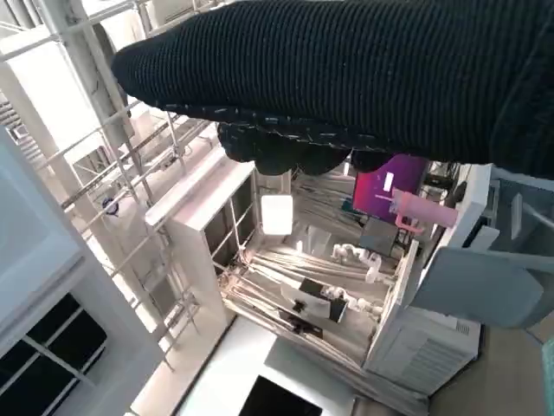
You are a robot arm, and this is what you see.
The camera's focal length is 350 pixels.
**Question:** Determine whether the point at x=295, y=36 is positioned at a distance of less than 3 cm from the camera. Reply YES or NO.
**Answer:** NO

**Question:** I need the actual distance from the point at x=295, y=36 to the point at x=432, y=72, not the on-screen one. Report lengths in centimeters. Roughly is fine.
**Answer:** approximately 3 cm

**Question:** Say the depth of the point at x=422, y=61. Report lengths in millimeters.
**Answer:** approximately 61 mm

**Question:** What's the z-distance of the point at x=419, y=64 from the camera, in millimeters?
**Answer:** approximately 61 mm

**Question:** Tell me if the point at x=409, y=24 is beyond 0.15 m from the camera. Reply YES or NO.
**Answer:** NO

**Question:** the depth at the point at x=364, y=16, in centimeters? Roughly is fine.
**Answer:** approximately 6 cm

